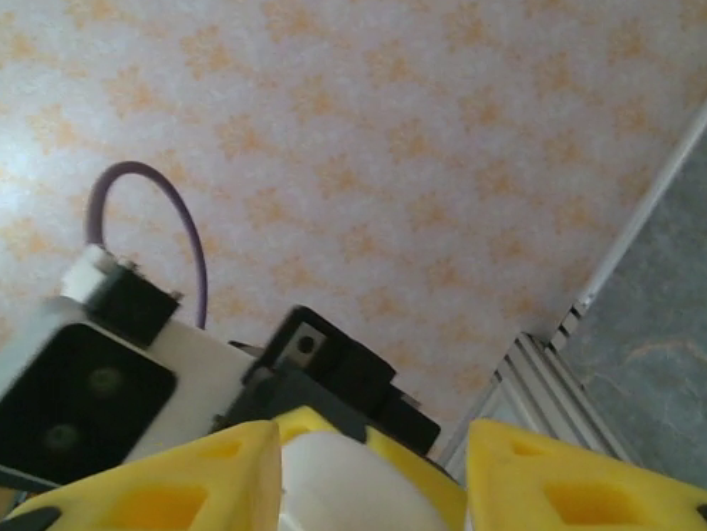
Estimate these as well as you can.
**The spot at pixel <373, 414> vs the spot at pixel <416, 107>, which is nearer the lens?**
The nearer one is the spot at pixel <373, 414>.

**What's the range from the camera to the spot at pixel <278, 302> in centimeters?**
Somewhere near 73.4 centimetres.

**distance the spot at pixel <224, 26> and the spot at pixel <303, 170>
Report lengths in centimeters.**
Somewhere around 17.8 centimetres.

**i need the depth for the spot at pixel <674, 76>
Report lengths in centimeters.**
Somewhere near 65.4 centimetres.

